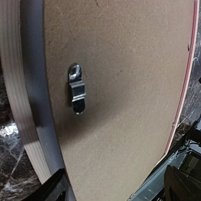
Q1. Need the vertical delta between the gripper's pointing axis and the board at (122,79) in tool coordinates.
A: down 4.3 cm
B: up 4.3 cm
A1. B

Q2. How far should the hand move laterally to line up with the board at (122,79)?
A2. right 0.5 cm

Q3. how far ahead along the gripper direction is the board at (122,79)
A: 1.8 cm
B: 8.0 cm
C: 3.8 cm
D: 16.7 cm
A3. B

